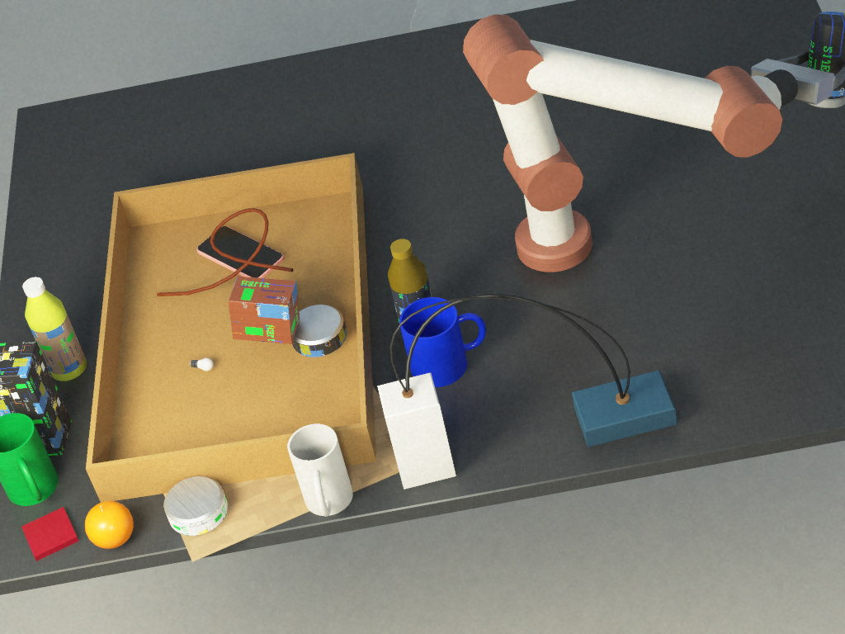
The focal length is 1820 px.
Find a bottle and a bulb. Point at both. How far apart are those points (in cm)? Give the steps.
Bottle: pixel (53, 332), depth ~ 271.3 cm
Bulb: pixel (202, 364), depth ~ 273.1 cm
Gap across the image ~ 22.6 cm
Depth gap = 273.1 - 271.3 = 1.8 cm
Straight-line distance = sqrt(gap across the image**2 + depth gap**2) = sqrt(22.6**2 + 1.8**2) = 22.7 cm
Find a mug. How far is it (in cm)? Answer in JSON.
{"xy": [25, 461], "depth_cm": 254.0}
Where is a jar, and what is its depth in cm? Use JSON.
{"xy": [828, 52], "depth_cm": 272.4}
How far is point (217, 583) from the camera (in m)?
3.67
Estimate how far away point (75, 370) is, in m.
2.78
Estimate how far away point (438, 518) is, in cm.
369.3
